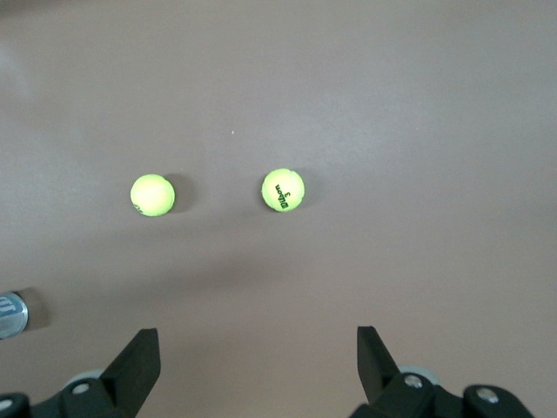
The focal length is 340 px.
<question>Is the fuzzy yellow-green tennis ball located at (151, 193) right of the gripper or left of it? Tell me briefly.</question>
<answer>Left, judging by the image.</answer>
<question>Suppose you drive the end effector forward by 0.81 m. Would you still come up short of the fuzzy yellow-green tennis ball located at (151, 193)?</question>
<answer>no</answer>
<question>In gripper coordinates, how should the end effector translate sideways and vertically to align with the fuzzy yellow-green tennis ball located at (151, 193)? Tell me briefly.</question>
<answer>Shift 0.184 m to the left and 0.044 m up.</answer>
